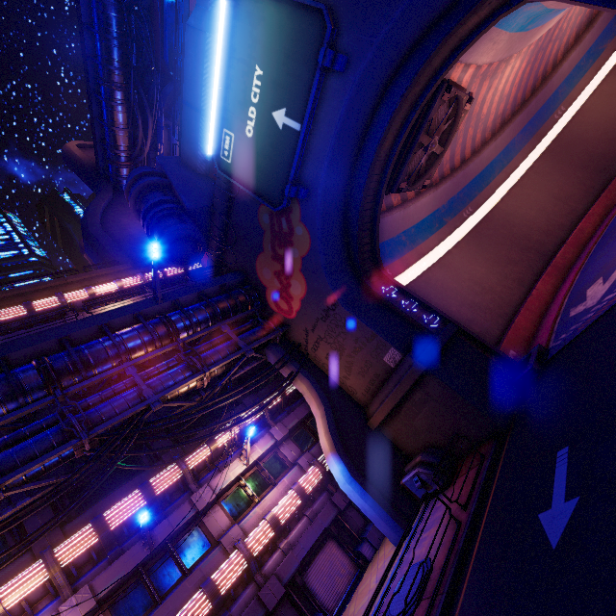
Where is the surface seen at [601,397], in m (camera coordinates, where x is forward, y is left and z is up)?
(8.09, -7.70, -2.36)

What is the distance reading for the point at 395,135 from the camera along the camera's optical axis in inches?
605

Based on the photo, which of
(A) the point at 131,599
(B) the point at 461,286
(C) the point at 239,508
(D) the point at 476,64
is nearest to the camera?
(A) the point at 131,599

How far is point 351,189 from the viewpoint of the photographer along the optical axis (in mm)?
15891

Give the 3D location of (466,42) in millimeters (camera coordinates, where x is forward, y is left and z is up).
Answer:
(12750, -6554, 10977)

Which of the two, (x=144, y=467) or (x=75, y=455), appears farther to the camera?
(x=144, y=467)

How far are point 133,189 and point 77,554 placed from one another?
18252 millimetres

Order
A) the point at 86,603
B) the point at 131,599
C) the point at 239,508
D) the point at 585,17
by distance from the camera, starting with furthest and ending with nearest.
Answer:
the point at 585,17
the point at 239,508
the point at 131,599
the point at 86,603

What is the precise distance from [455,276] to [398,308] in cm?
850

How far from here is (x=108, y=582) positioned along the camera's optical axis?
11.4 meters

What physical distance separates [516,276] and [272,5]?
73.9ft

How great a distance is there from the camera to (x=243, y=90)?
14219 mm

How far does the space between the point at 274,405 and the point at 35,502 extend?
36.7ft

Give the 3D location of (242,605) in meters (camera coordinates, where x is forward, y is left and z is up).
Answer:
(12.19, 2.61, -11.79)

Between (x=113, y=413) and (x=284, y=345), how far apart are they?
9254mm

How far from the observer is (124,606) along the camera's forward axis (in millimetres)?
11555

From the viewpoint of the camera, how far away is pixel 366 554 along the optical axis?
1448cm

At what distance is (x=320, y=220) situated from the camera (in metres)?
15.0

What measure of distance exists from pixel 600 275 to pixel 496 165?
17817 mm

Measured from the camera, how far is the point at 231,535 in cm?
1342

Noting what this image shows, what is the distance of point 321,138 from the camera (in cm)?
1320

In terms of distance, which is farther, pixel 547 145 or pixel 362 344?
pixel 547 145

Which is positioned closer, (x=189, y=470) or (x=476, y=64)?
(x=189, y=470)
